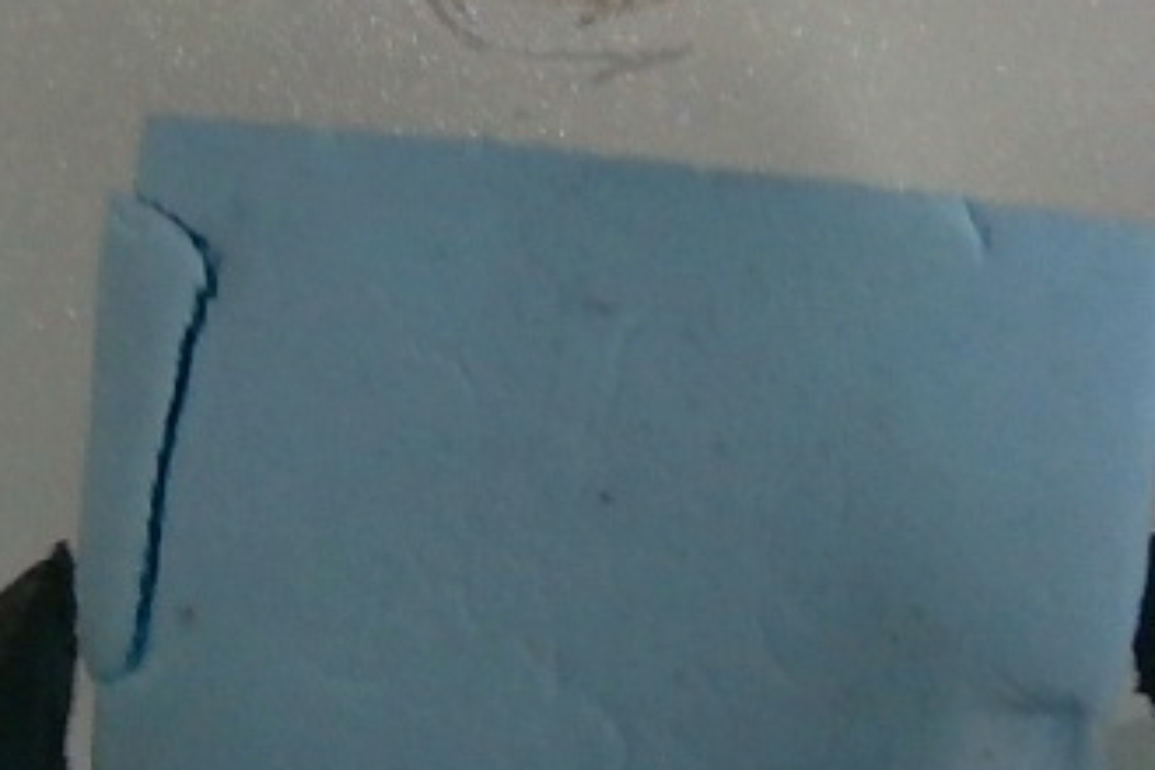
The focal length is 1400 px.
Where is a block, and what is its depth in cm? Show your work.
Position in the image: (607, 631)
Edges: (78, 600), (1125, 674)
Size in pixels = √((1125 − 78)² + (674 − 600)²) = 1050 px
True size ≈ 5.9 cm
Distance = focal length × true size ÷ size in pixels = 1400 × 5.9 ÷ 1050 = 7.9 cm
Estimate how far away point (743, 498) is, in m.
0.076
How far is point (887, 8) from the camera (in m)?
0.141
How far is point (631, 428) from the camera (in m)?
0.078
